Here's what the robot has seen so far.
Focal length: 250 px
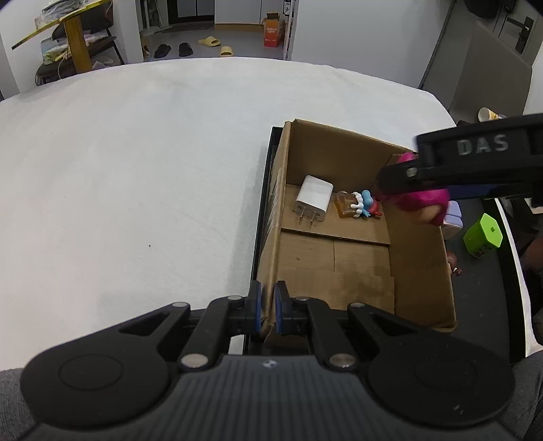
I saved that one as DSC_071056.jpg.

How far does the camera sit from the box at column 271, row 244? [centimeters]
~16.7 centimetres.
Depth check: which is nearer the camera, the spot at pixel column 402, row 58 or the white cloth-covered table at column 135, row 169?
The white cloth-covered table at column 135, row 169.
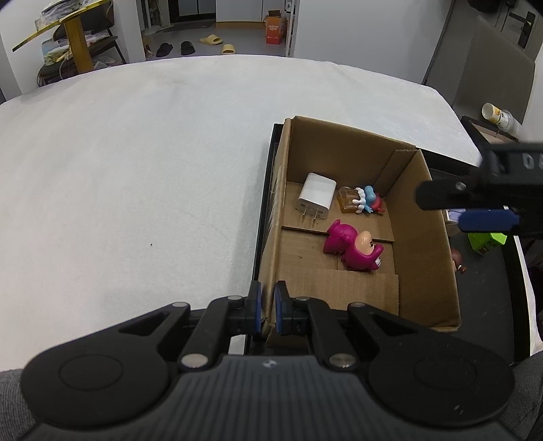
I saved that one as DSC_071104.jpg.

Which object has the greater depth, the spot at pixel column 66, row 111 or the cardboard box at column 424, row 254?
The spot at pixel column 66, row 111.
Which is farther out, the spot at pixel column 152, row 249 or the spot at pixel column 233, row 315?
The spot at pixel column 152, row 249.
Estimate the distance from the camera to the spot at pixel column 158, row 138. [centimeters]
~36.4 centimetres.
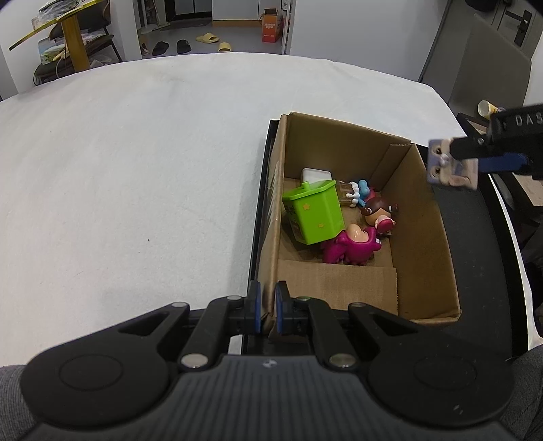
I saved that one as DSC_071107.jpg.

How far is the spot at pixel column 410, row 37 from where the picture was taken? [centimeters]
~103.3 centimetres.
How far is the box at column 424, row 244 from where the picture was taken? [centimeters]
~20.8 centimetres.
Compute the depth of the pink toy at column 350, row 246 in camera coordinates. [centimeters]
~23.9 centimetres.
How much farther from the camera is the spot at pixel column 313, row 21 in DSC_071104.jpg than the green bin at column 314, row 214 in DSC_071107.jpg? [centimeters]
85.4 centimetres.
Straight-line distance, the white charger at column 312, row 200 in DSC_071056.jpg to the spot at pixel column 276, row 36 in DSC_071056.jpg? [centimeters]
~206.0 centimetres.
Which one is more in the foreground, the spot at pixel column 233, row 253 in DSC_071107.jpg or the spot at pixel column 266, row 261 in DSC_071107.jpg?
The spot at pixel column 266, row 261 in DSC_071107.jpg.
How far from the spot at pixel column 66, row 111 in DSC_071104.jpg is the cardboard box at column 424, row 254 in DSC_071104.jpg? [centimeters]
~76.2 centimetres.
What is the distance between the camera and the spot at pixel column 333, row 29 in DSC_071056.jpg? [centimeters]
~109.8 centimetres.
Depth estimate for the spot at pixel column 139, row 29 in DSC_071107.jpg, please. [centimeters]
~195.9 centimetres.
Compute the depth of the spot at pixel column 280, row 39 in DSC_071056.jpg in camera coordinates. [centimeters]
~171.3 centimetres.
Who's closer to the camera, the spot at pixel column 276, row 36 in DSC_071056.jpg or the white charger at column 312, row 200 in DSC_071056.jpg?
The white charger at column 312, row 200 in DSC_071056.jpg.
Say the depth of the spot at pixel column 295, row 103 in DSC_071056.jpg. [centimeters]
~44.7 centimetres.
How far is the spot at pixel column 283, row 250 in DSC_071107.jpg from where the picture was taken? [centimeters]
~26.1 centimetres.
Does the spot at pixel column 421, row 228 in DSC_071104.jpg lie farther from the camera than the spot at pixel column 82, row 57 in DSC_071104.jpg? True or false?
False.
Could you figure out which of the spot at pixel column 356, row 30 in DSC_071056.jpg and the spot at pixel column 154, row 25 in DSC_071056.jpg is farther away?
The spot at pixel column 154, row 25 in DSC_071056.jpg.
